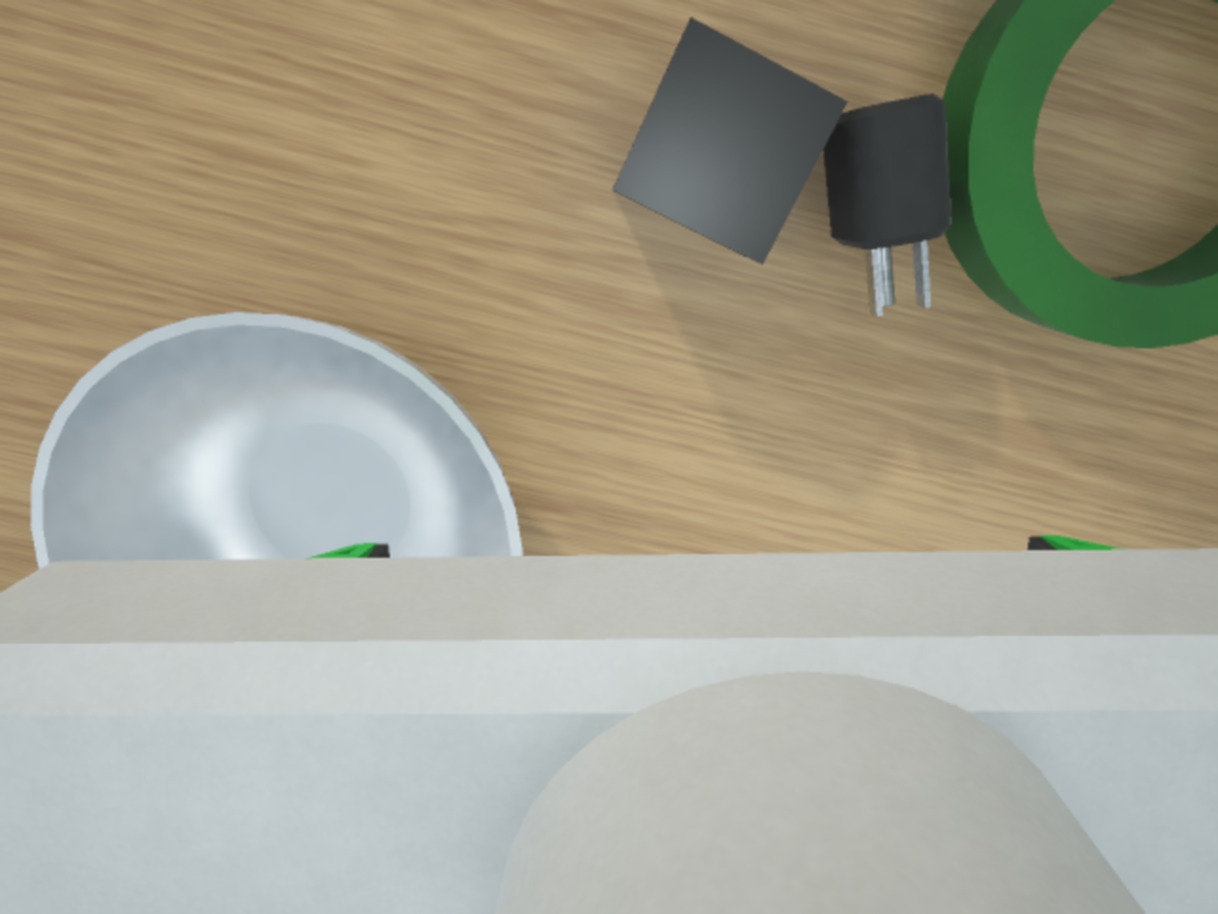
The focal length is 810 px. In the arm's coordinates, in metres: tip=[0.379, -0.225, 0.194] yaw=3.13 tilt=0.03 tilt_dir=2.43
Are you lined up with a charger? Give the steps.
Charger: at (889, 187)
Where the gripper would land: (662, 394)
Gap right in the image ≈ 0.052 m
Gap up in the image ≈ 0.059 m
Image right, in the arm's axes = (cos(yaw), sin(yaw)) = (cos(3.13), sin(3.13)) = (-1.000, 0.012)
Image up, in the arm's axes = (-sin(yaw), cos(yaw)) = (-0.012, -1.000)
Move = gap right × image right + gap up × image up = 0.052 × (-1.000, 0.012) + 0.059 × (-0.012, -1.000) = (-0.053, -0.058) m
Target = tip + move = (0.379, -0.225) + (-0.053, -0.058) = (0.326, -0.283) m
Length of the move = √((-0.053)² + (-0.058)²) = 0.079 m
Lined up (within 0.02 m)? 0.079 ≥ 0.02, so no
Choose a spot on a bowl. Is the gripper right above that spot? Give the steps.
Bowl: at (265, 452)
Where the gripper would land: (662, 394)
Gap right in the image ≈ -0.124 m
Gap up in the image ≈ -0.013 m
Image right, in the arm's axes = (cos(yaw), sin(yaw)) = (cos(3.13), sin(3.13)) = (-1.000, 0.012)
Image up, in the arm's axes = (-sin(yaw), cos(yaw)) = (-0.012, -1.000)
Move = gap right × image right + gap up × image up = -0.124 × (-1.000, 0.012) + (-0.013) × (-0.012, -1.000) = (0.124, 0.012) m
Target = tip + move = (0.379, -0.225) + (0.124, 0.012) = (0.503, -0.213) m
Length of the move = √(0.124² + 0.012²) = 0.125 m
Lined up (within 0.02 m)? 0.125 ≥ 0.02, so no
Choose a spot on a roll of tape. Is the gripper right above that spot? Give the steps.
Roll of tape: at (1009, 210)
Where the gripper would land: (662, 394)
Gap right in the image ≈ 0.088 m
Gap up in the image ≈ 0.053 m
Image right, in the arm's axes = (cos(yaw), sin(yaw)) = (cos(3.13), sin(3.13)) = (-1.000, 0.012)
Image up, in the arm's axes = (-sin(yaw), cos(yaw)) = (-0.012, -1.000)
Move = gap right × image right + gap up × image up = 0.088 × (-1.000, 0.012) + 0.053 × (-0.012, -1.000) = (-0.089, -0.052) m
Target = tip + move = (0.379, -0.225) + (-0.089, -0.052) = (0.290, -0.277) m
Length of the move = √((-0.089)² + (-0.052)²) = 0.103 m
Lined up (within 0.02 m)? 0.103 ≥ 0.02, so no
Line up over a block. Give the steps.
Block: at (727, 141)
Where the gripper would land: (662, 394)
Gap right in the image ≈ 0.013 m
Gap up in the image ≈ 0.070 m
Image right, in the arm's axes = (cos(yaw), sin(yaw)) = (cos(3.13), sin(3.13)) = (-1.000, 0.012)
Image up, in the arm's axes = (-sin(yaw), cos(yaw)) = (-0.012, -1.000)
Move = gap right × image right + gap up × image up = 0.013 × (-1.000, 0.012) + 0.070 × (-0.012, -1.000) = (-0.014, -0.070) m
Target = tip + move = (0.379, -0.225) + (-0.014, -0.070) = (0.365, -0.295) m
Length of the move = √((-0.014)² + (-0.070)²) = 0.071 m
Lined up before moving (within 0.02 m)? 0.071 ≥ 0.02, so no
